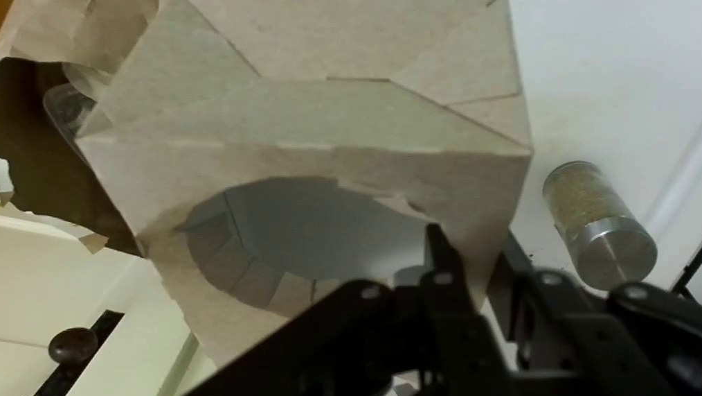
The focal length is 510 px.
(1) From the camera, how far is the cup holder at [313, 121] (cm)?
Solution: 12.6 cm
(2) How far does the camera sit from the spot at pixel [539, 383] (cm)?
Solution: 9.2 cm
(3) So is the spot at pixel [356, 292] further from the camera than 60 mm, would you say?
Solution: yep
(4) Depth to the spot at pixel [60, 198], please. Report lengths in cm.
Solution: 54.9 cm
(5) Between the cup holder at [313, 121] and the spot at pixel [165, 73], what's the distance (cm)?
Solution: 4.5 cm
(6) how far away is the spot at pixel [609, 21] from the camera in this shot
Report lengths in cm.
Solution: 30.8 cm
